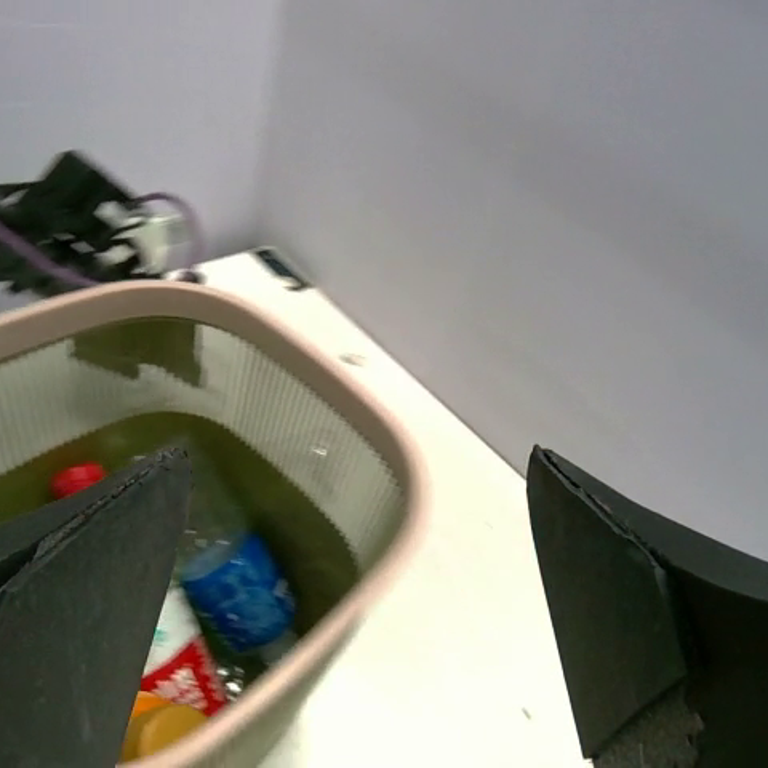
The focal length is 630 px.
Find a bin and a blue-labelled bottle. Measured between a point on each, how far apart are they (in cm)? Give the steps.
Bin: at (101, 375), depth ≈ 41.6 cm
Blue-labelled bottle: at (236, 588), depth ≈ 44.8 cm
Gap across the image ≈ 17.2 cm
Depth gap = 44.8 - 41.6 = 3.2 cm
Straight-line distance = sqrt(gap across the image^2 + depth gap^2) = sqrt(17.2^2 + 3.2^2) = 17.5 cm
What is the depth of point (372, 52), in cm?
71.4
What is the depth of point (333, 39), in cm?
74.8
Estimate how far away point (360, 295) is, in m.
0.874
